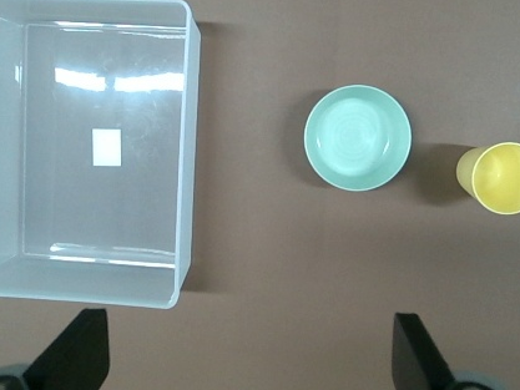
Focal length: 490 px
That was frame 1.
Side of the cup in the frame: right.
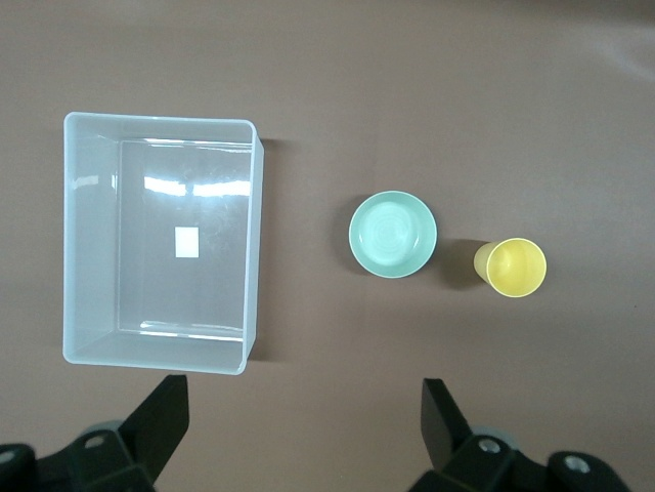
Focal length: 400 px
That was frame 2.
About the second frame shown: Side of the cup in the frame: right.
